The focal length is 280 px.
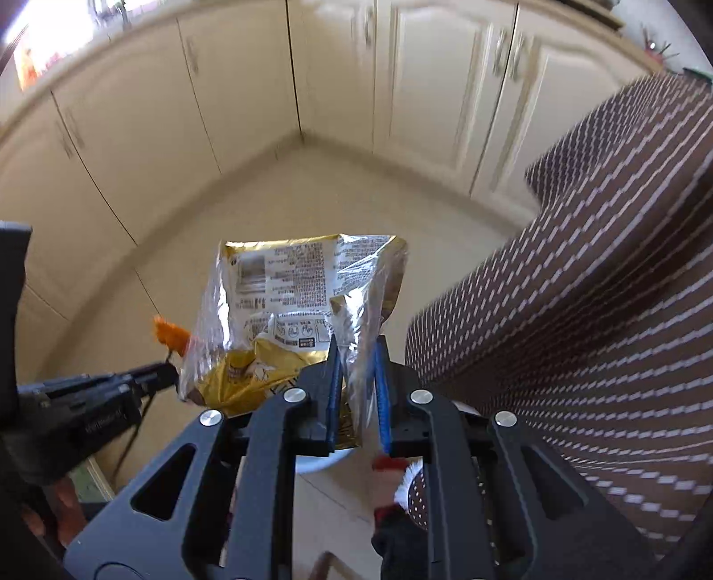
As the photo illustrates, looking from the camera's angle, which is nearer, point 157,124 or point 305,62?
point 157,124

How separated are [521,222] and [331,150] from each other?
826 millimetres

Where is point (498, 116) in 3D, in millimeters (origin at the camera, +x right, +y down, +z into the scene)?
(378, -430, 582)

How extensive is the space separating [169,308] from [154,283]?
0.480 ft

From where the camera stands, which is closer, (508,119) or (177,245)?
(508,119)

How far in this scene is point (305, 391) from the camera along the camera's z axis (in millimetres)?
86

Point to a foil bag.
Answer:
(285,307)

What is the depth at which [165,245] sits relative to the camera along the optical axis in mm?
859

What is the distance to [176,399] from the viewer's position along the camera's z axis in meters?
0.56

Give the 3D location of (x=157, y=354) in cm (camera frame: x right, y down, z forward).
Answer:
(-59.2, 23.3, 62.8)

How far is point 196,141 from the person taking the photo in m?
0.75

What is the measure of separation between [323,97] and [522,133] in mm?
741

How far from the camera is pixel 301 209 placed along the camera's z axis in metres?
0.94

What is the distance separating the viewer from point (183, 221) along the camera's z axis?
88.9 centimetres

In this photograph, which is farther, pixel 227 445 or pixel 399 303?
pixel 399 303

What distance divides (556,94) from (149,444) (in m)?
1.38

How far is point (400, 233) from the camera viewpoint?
873 millimetres

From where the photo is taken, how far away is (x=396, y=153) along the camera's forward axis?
3.003 ft
